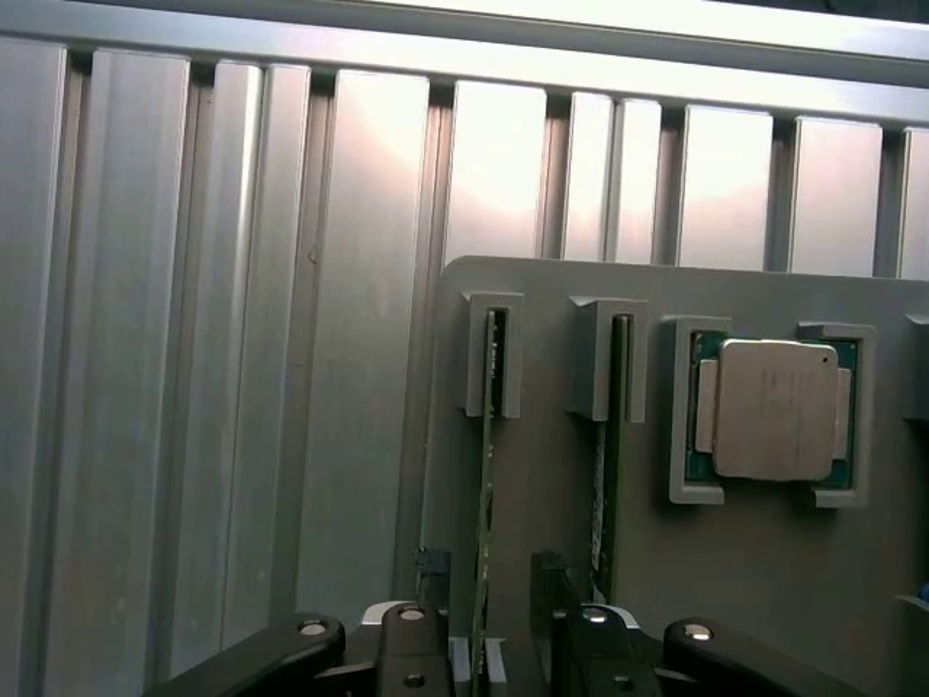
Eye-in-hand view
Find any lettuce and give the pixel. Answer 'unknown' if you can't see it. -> unknown
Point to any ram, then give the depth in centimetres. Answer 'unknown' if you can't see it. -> (488, 436), 16 cm
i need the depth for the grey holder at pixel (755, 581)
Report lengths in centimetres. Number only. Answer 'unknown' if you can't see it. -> 19
